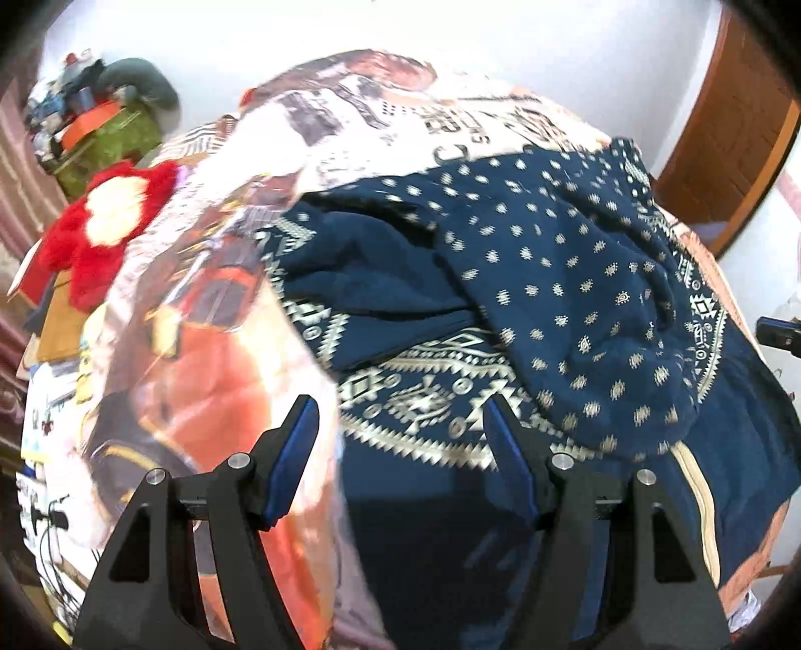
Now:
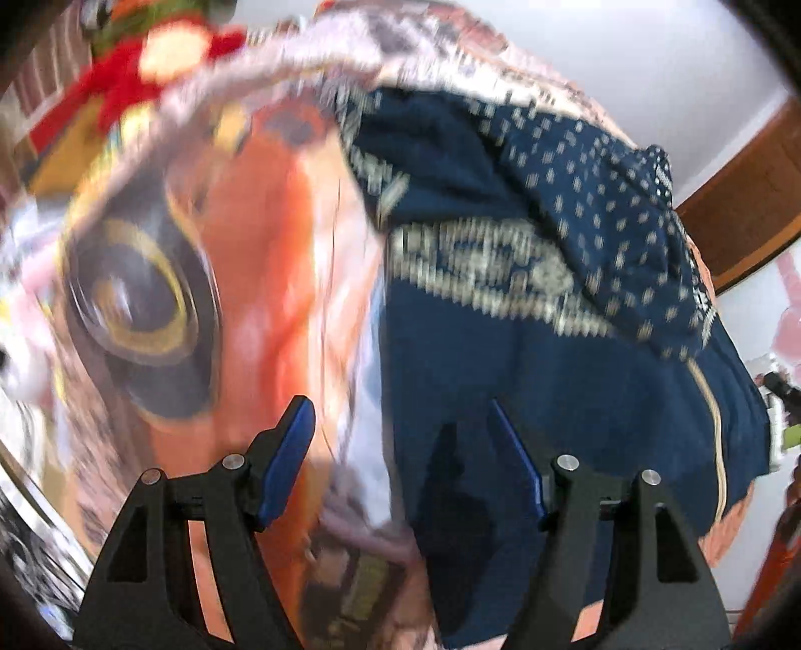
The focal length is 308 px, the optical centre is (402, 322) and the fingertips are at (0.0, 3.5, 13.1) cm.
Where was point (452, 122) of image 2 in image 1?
[375, 223]
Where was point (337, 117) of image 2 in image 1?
[263, 262]
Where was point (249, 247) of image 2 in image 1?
[216, 436]
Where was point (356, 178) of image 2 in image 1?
[297, 329]
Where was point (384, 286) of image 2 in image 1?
[341, 445]
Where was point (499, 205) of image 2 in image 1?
[442, 315]
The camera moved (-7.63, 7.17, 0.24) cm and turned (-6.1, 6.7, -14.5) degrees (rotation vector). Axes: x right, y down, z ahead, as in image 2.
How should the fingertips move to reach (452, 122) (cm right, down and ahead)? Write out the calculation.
In image 1: (375, 223)
Lens distortion: too large to triangulate
Depth by eye ≈ 24.0 cm
Right of the camera ≈ 4.7 cm
Down from the camera ≈ -18.6 cm
From the fingertips = (right, down, depth) - fingertips = (4.7, -18.6, 24.0) - (0.0, 3.5, 13.1) = (4.7, -22.1, 10.9) cm
If I closed now, would that point be between the fingertips? no
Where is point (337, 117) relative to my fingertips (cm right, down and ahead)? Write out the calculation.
In image 1: (263, 262)
Lens distortion: significant, but it mostly cancels in the depth
Corrected for the turn = (263, 262) rotated by (6.1, -6.7, 14.5) degrees = (238, 181)
Shift in x = 238 - 337 = -99 px
Pixels from centre = 238 - 402 = -164 px
Depth = (focal length · move right - pixels from centre · move ahead) / shift = (308 · (-7.63) - (-164) · 0.24) / (-99) = (-2350.04 - (-39.36)) / (-99) = -2310.68 / (-99) = 23.3 cm
Right of the camera ≈ -6.0 cm
Down from the camera ≈ -18.9 cm
From the fingertips = (right, down, depth) - fingertips = (-6.0, -18.9, 23.3) - (0.0, 3.5, 13.1) = (-6.0, -22.4, 10.2) cm
If I closed now, would that point be between the fingertips? no
